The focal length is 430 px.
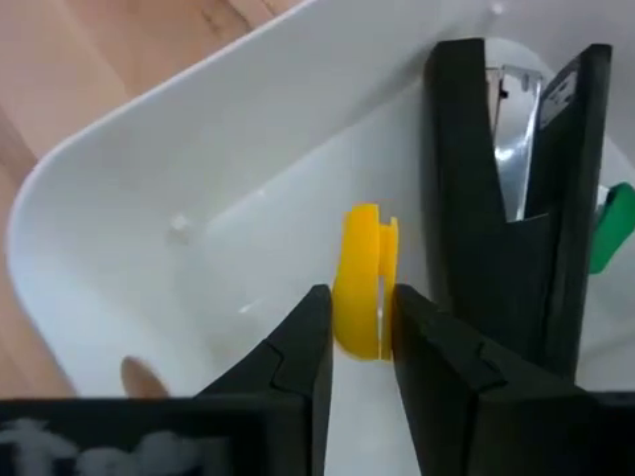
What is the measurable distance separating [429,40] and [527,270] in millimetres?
88

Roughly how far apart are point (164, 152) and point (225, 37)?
0.312ft

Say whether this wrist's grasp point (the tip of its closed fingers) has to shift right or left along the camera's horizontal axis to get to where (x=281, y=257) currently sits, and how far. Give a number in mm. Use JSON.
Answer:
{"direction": "left", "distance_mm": 27}

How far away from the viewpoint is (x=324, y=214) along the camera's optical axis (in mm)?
166

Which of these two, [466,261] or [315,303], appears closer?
[315,303]

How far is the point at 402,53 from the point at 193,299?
0.379ft

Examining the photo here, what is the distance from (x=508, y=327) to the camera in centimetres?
13.2

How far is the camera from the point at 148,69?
0.591ft

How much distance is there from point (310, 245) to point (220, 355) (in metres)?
0.052

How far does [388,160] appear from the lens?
17.1 centimetres

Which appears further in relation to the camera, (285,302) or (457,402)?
(285,302)

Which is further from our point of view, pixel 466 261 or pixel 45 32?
pixel 45 32

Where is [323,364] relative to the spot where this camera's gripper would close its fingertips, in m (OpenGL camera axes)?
(-0.013, -0.004, 0.033)

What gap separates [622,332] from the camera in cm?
16.6

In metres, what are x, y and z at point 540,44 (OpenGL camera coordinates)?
(0.087, 0.076, -0.164)

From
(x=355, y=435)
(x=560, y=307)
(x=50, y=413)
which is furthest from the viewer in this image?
(x=355, y=435)

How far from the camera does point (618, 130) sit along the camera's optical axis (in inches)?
6.45

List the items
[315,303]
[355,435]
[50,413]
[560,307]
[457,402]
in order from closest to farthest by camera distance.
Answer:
[50,413]
[457,402]
[315,303]
[560,307]
[355,435]

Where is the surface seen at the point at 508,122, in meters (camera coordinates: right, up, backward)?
(0.067, 0.041, -0.150)

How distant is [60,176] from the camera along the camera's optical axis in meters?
0.089

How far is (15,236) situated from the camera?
0.085 m

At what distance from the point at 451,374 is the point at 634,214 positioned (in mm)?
140

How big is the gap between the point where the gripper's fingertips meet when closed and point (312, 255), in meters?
0.059

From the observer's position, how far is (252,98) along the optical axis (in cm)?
12.0

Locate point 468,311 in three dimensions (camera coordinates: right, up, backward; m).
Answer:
(0.048, -0.023, -0.136)

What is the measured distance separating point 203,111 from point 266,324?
8.2 cm

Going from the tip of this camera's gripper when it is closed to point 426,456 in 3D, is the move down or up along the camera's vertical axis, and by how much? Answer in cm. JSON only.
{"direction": "down", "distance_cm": 2.3}
